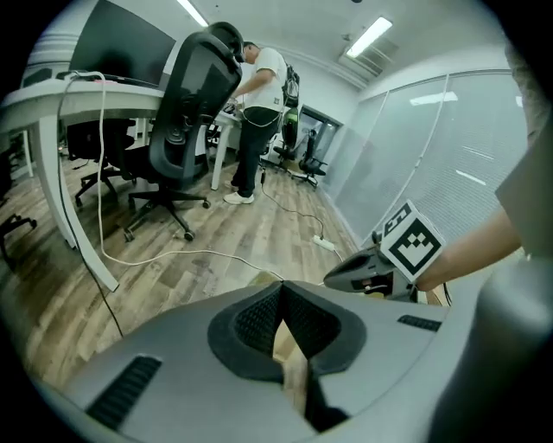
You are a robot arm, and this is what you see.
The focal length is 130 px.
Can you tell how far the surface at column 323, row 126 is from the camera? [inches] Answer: 118.2 inches
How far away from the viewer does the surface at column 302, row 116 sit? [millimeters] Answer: 2882 millimeters
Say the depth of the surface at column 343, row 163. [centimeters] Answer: 237.9 centimeters
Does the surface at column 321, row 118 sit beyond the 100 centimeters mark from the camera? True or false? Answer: true
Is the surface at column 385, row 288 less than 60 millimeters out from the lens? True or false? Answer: false
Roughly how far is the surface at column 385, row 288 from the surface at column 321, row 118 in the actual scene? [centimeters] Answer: 400.6 centimeters
